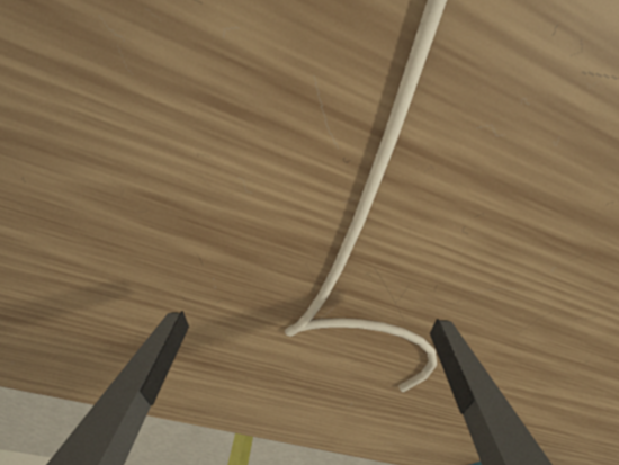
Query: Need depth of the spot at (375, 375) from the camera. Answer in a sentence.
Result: The depth is 20 cm.
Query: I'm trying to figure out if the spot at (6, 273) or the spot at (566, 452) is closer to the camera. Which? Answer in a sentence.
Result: The spot at (6, 273) sits closer.
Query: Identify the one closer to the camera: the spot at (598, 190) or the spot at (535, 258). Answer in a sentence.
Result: The spot at (598, 190) is closest.
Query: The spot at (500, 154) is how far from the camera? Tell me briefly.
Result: 10 cm, roughly.
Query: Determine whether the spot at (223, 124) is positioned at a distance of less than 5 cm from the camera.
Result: no
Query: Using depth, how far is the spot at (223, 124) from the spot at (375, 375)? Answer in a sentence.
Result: I get 20 cm.
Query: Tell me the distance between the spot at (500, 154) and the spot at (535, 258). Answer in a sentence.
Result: It comes to 6 cm.
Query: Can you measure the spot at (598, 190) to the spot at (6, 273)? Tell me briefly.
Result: About 31 cm apart.
